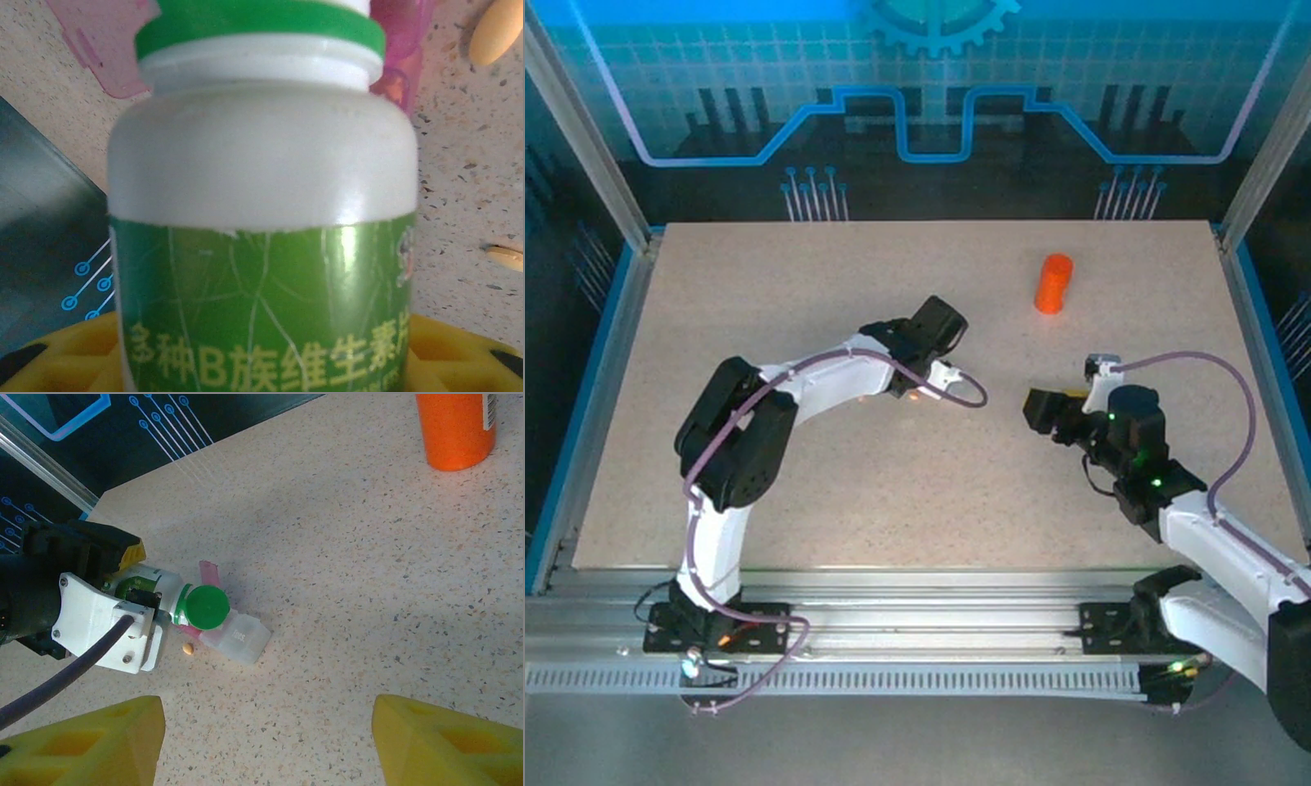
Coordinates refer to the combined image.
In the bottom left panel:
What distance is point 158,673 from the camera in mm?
333

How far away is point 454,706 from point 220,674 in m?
0.183

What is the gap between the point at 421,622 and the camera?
0.222 m

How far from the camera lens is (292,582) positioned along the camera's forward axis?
30.6 cm

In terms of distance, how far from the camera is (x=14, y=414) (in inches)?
26.17

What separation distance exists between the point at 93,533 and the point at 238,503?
22.6 cm

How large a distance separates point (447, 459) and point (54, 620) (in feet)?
1.093

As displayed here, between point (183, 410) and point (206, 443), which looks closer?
point (183, 410)

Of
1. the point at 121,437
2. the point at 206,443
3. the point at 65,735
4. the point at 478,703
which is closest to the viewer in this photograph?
the point at 65,735

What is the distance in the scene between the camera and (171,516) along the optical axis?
0.518 meters

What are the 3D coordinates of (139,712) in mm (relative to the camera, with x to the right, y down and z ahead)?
(-30, 29, 78)

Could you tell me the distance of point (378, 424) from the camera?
1.206ft

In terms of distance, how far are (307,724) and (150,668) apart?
0.393ft

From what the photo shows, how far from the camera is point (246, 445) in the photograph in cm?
51.9

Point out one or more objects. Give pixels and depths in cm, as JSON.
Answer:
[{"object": "pill", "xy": [189, 648], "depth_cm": 32.4}]

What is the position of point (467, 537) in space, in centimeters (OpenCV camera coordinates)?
(15.4, -4.2, 23.8)

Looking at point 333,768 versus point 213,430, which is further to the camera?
point 213,430

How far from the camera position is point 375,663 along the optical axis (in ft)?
0.735
